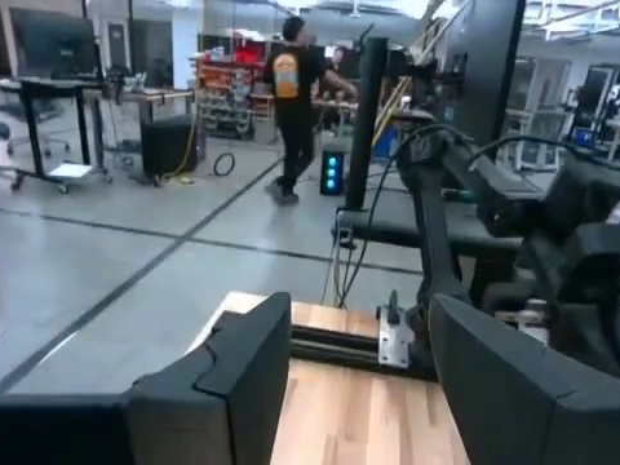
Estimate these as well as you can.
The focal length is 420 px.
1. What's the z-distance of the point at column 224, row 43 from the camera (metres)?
Estimated at 5.161m.
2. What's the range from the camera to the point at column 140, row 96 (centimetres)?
Estimated at 431.4cm.
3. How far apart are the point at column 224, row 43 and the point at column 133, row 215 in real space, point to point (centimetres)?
They're about 277.6cm apart.
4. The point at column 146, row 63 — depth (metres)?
It's roughly 5.147m from the lens.
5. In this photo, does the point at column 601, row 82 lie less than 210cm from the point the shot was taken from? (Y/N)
N.
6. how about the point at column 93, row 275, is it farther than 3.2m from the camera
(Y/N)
N.
